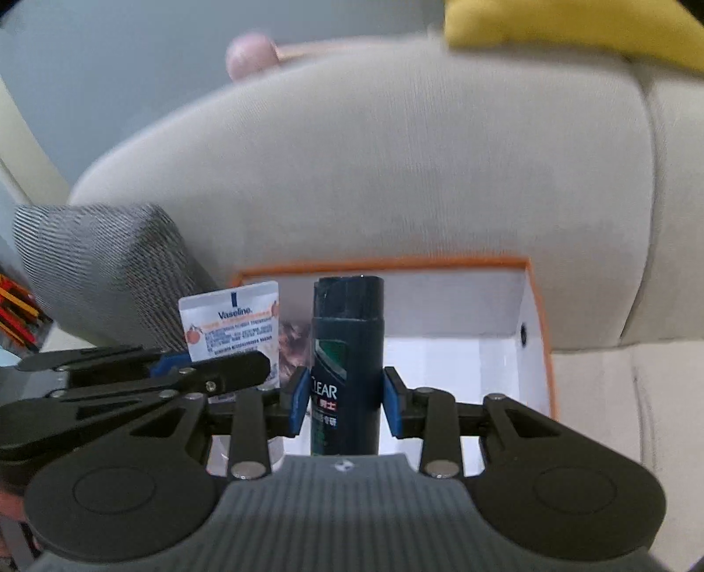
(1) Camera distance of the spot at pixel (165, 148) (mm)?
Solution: It's roughly 296 mm from the lens.
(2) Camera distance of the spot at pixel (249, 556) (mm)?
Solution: It's roughly 36 mm from the lens.
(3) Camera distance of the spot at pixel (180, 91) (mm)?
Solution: It's roughly 389 mm from the lens.
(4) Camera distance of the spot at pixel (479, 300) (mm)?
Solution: It's roughly 269 mm from the lens.
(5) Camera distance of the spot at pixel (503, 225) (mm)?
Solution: It's roughly 240 mm from the lens.
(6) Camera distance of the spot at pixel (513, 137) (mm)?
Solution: It's roughly 203 mm from the lens.
